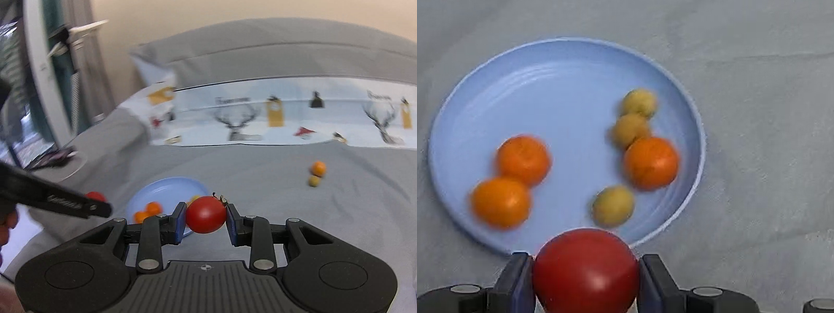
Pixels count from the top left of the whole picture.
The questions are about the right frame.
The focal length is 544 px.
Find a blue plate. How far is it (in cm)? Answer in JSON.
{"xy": [531, 79], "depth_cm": 43.8}
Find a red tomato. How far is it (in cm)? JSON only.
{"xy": [584, 279], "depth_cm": 13.4}
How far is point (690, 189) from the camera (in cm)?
35.8
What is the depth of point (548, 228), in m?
0.363
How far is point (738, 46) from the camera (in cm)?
47.4
